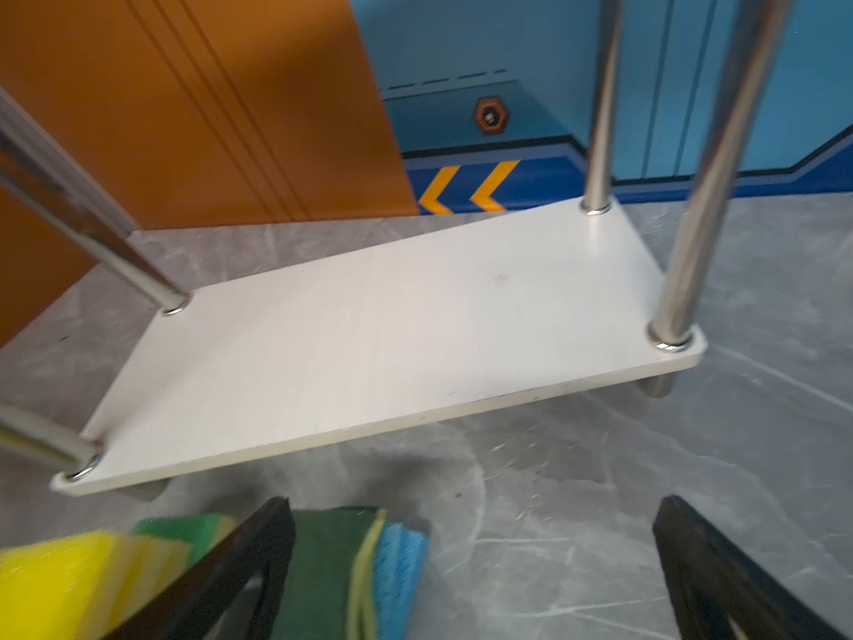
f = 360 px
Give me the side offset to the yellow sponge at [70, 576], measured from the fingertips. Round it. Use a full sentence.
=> The arm's lateral step to align the jaws with the yellow sponge at [70, 576] is 21 cm left.
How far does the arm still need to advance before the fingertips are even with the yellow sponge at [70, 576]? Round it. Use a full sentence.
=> The forward offset of the yellow sponge at [70, 576] from the gripper's fingertips along the tool axis is 5 cm.
